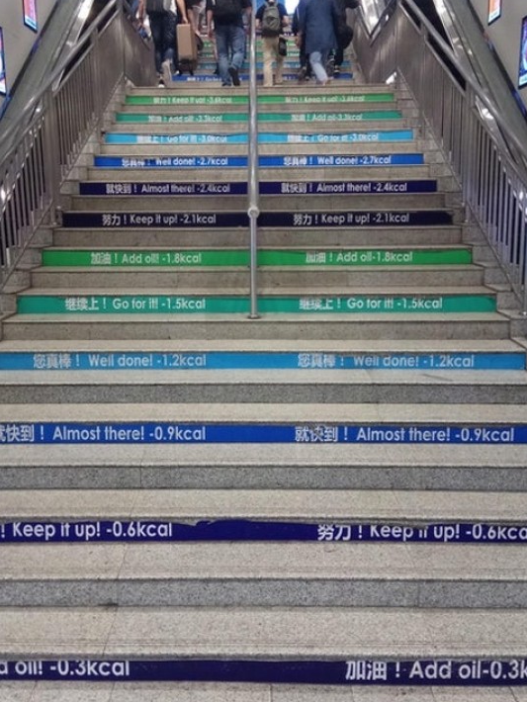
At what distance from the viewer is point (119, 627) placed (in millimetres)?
2628

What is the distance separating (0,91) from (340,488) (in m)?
5.05

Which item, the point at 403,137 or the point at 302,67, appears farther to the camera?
the point at 302,67

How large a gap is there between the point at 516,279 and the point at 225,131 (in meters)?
3.27

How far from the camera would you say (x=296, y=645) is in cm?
254

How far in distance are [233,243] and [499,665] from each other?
123 inches

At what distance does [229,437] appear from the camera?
133 inches

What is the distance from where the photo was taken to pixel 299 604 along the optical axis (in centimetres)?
276

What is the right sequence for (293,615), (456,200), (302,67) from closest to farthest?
(293,615)
(456,200)
(302,67)

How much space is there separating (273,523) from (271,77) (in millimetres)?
7138

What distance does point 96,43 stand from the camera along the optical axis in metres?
6.30

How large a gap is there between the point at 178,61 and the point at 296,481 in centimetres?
770

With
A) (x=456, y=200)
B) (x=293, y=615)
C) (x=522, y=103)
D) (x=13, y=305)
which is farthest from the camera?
(x=522, y=103)

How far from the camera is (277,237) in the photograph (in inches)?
188

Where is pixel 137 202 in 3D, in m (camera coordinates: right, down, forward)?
(-0.95, -1.12, 5.11)

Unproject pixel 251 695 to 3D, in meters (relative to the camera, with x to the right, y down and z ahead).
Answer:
(-0.04, 1.19, 2.45)

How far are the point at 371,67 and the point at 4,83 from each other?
188 inches

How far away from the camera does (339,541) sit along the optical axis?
2.95 metres

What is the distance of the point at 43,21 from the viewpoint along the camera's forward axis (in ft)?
24.5

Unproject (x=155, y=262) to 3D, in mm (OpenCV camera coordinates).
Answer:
(-740, -609, 4683)

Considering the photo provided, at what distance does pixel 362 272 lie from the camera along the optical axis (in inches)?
179

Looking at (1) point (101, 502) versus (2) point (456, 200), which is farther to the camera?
(2) point (456, 200)

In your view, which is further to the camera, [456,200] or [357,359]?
[456,200]
